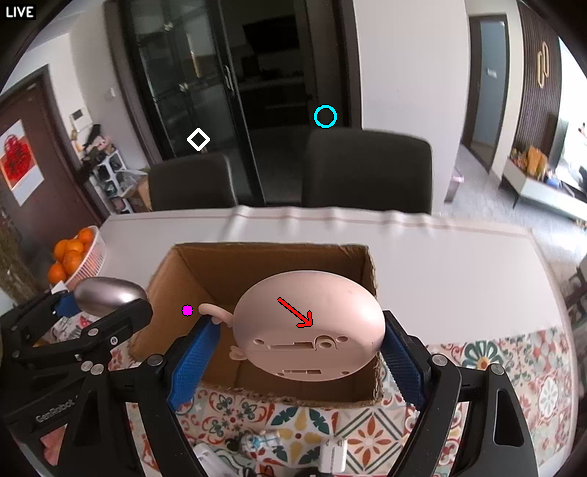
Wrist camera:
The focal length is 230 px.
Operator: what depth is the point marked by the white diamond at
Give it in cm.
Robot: Around 138.6 centimetres.
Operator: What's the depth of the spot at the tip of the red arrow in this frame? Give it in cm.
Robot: Around 8.5 centimetres.
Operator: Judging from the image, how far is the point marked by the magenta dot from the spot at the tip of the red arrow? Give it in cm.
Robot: Around 26.1 centimetres.
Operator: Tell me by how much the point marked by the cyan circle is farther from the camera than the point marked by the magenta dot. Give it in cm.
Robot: Around 96.0 centimetres.
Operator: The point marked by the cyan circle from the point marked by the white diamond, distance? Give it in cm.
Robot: Around 90.8 centimetres.
